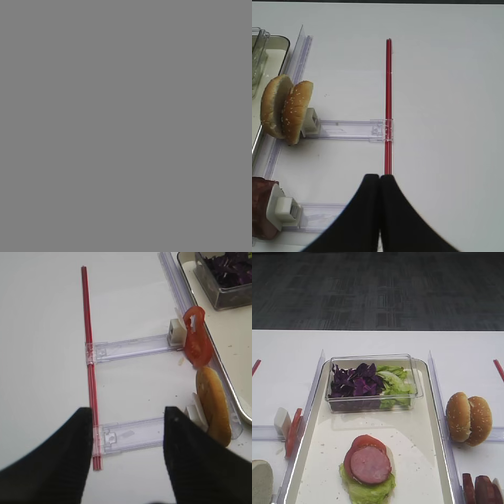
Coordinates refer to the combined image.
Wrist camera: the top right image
jaw tip to the red strip at pixel column 389, row 98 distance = 33.9 cm
hand lateral shift for the upright bun halves at pixel column 287, row 111 = left: 11.5 cm
the upright bun halves at pixel column 287, row 111 forward separation from the gripper tips along the gripper's pointing direction = 21.8 cm
